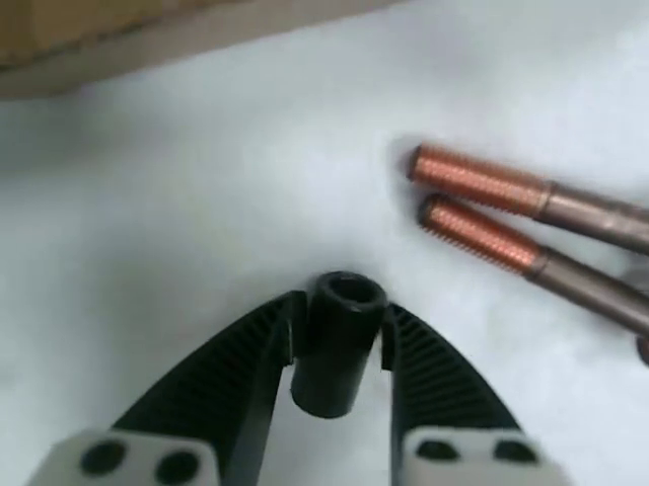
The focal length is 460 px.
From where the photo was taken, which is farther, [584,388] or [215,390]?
[584,388]

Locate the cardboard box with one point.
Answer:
(92, 34)

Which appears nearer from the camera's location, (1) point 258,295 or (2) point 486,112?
(2) point 486,112

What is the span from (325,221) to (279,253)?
1.5 cm

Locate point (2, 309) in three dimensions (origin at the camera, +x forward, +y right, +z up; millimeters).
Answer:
(127, -92, -18)

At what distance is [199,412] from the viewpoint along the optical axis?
3.38 inches

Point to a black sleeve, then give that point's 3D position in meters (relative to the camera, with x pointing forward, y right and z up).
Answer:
(337, 354), at (0.113, 0.000, -0.028)

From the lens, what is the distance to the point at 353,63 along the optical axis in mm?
96

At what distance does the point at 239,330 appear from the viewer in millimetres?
109

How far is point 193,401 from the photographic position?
0.291 feet

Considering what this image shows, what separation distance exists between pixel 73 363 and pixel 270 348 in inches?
2.70

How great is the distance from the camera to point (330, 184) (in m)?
0.106

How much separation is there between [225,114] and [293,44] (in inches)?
0.84

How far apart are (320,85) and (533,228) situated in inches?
2.29

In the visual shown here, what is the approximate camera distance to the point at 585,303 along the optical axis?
103 millimetres

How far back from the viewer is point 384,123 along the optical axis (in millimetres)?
100

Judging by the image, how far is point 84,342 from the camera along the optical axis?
0.423ft

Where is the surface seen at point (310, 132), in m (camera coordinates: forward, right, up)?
(0.102, -0.005, 0.025)
